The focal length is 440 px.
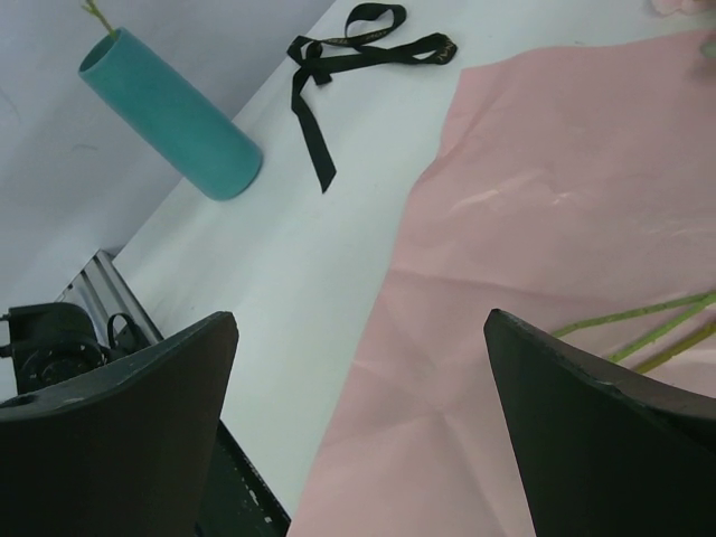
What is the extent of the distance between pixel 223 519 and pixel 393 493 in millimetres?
163

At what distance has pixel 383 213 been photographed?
45.9 centimetres

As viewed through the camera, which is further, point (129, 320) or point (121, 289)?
point (121, 289)

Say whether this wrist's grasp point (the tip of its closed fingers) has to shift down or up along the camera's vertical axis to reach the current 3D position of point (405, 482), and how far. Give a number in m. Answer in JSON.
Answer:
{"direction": "down", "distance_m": 0.140}

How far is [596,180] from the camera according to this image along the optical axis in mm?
362

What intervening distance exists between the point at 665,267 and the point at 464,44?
36.0 cm

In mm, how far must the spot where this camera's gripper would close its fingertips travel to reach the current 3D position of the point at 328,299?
293

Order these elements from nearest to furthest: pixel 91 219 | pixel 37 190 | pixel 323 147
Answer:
pixel 323 147 → pixel 37 190 → pixel 91 219

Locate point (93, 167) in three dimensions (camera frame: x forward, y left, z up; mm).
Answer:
(646, 403, 156)

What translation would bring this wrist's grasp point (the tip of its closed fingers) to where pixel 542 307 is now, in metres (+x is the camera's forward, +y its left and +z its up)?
(0.186, -0.139, -0.010)

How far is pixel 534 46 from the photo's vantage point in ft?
1.540

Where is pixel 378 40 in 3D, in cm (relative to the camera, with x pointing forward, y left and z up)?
(61.3, -2.2, 32.5)

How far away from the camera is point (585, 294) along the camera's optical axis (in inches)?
12.82

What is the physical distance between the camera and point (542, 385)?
10.3 cm

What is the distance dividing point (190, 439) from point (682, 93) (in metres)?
0.444

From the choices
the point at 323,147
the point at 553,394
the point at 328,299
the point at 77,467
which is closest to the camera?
the point at 77,467

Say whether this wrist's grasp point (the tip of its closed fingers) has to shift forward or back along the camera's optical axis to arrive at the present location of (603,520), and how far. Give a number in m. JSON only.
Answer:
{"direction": "back", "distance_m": 0.069}

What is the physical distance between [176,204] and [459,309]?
48.6 cm

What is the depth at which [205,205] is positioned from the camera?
0.620 metres

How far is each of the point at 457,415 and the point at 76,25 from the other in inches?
25.92

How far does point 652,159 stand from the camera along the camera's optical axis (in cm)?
34.8

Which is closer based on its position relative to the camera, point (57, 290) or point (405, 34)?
point (405, 34)

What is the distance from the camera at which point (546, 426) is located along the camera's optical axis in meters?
0.101

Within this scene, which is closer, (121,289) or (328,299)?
(328,299)

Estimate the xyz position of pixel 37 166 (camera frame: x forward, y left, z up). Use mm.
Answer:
(603, 454, 147)

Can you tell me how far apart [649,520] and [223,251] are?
537 mm

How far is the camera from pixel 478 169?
417 millimetres
